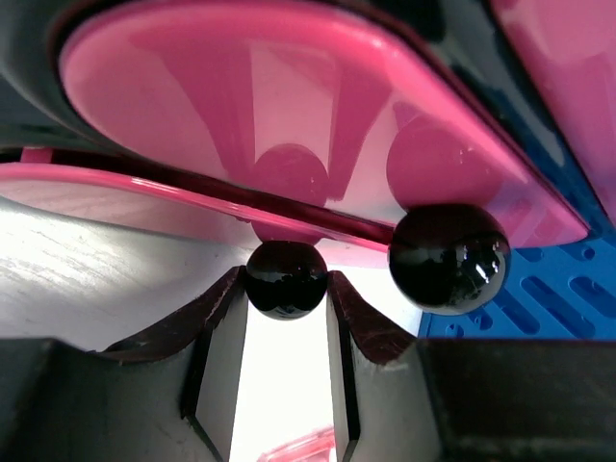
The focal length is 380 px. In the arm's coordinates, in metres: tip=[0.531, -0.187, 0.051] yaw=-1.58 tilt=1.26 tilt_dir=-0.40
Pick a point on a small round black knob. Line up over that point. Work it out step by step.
Small round black knob: at (449, 250)
Spot straight below the gripper: (287, 277)
Error right in the image ≈ -0.013 m (measured parallel to the ground, though from here the point appears right of the landing spot)
Error up in the image ≈ 0.002 m
Image right, in the arm's axes = (cos(yaw), sin(yaw)) = (cos(-1.58), sin(-1.58)) = (-0.009, -1.000)
Image up, in the arm's axes = (-sin(yaw), cos(yaw)) = (1.000, -0.009)
Move = error right * image right + error up * image up = -0.013 * (-0.009, -1.000) + 0.002 * (1.000, -0.009) = (0.002, 0.013) m
Goal = tip + move = (0.531, -0.187) + (0.002, 0.013) = (0.533, -0.174) m
Length of the move = sqrt(0.002^2 + 0.013^2) = 0.013 m
Lined up already (within 0.02 m)? 0.013 < 0.02, so yes
